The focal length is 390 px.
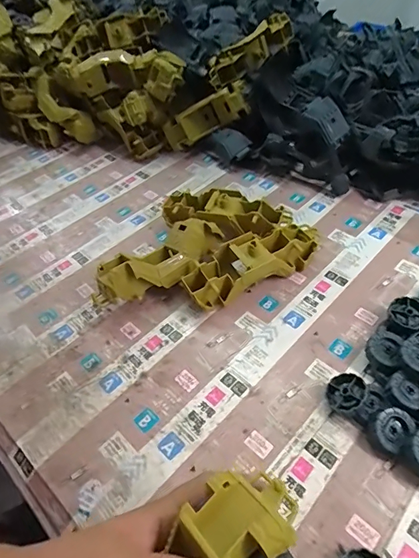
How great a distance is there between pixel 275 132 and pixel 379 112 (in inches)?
5.92

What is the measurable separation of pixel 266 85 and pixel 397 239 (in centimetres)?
32.2

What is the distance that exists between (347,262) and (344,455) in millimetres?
241

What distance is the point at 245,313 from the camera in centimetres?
45.6

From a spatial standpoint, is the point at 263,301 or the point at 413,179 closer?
the point at 263,301

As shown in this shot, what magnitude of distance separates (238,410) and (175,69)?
52.4cm

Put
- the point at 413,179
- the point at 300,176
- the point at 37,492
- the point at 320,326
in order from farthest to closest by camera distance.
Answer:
the point at 300,176 > the point at 413,179 > the point at 320,326 > the point at 37,492

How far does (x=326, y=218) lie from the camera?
56.2 centimetres

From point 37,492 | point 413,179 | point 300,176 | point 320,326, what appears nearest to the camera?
point 37,492

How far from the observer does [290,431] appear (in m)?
0.362

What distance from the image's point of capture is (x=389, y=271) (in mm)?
482

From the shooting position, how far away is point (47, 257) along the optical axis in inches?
21.74

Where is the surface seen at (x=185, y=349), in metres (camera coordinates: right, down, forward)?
(-0.026, 0.078, 0.430)

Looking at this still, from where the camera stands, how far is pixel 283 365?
0.407 m

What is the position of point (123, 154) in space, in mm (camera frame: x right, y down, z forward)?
(-165, -239, 747)

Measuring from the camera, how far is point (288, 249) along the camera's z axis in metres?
0.464

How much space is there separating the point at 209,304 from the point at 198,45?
1.647ft

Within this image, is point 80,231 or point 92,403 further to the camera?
point 80,231

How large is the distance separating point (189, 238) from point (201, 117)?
12.46 inches

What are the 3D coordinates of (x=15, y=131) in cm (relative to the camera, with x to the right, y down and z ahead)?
(-39.2, -29.8, 78.6)

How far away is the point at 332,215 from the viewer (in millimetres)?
565

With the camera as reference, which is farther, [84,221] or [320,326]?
[84,221]

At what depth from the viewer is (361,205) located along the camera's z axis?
0.574m
